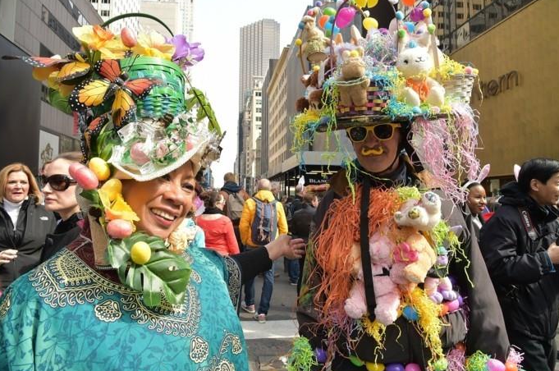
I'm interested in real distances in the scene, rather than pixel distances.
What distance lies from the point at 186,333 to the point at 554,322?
255 centimetres

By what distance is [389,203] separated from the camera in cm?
199

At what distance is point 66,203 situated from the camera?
283cm

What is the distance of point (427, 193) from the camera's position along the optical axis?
185cm

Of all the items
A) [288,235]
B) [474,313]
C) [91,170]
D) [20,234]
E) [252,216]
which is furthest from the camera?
[252,216]

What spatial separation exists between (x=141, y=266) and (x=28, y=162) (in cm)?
1031

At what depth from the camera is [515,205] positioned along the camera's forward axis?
2.88m

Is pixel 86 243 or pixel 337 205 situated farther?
pixel 337 205

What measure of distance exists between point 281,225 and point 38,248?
364 cm

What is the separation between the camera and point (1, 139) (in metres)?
9.26

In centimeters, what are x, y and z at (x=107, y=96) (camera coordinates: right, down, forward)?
(-59, -31, 143)

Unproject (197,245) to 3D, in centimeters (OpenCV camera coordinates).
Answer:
(-39, 29, 196)

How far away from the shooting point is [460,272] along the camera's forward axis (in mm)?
2051

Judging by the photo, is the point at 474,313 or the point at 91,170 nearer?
the point at 91,170

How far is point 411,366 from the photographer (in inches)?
74.0

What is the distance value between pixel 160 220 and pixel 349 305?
959 mm

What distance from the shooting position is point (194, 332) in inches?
56.1

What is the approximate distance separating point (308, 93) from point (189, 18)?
4.08m

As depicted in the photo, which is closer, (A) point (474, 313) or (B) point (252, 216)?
(A) point (474, 313)

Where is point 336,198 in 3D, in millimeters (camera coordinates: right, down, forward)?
(307, 69, 2246)

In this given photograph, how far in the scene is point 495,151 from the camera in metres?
19.4

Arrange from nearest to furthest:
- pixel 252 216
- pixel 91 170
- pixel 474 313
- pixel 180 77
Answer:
pixel 91 170
pixel 180 77
pixel 474 313
pixel 252 216

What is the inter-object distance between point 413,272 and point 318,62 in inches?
47.8
